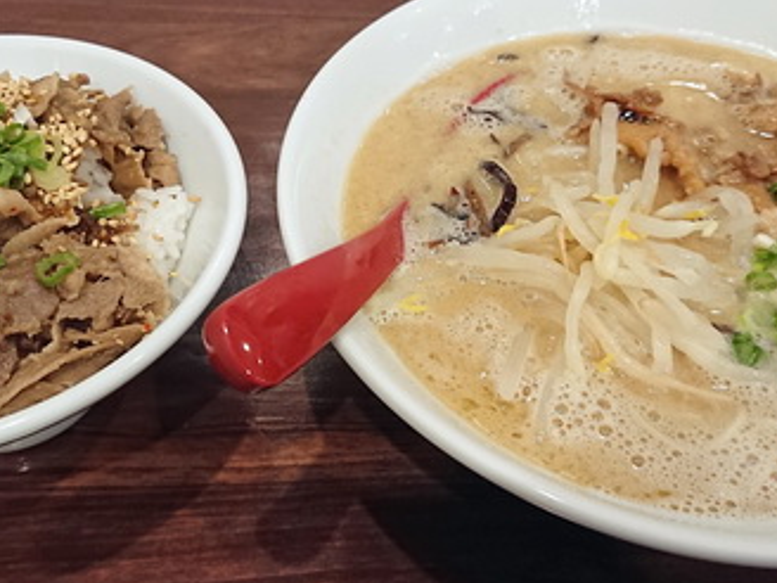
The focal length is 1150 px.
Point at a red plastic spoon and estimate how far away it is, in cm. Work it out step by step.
Pixel: (299, 309)
Edges: (216, 370), (406, 209)
Span in the image = sqrt((406 - 216)^2 + (370 - 209)^2) = 249 px
Actual span ≈ 6.0 cm
Depth = focal length * actual span / span in the image = 1150 * 6.0 / 249 = 27.7 cm
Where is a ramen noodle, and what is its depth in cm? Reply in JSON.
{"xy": [695, 273], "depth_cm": 30.7}
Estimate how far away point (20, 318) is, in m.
0.299
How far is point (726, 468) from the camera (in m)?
0.273
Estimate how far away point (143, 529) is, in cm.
29.7
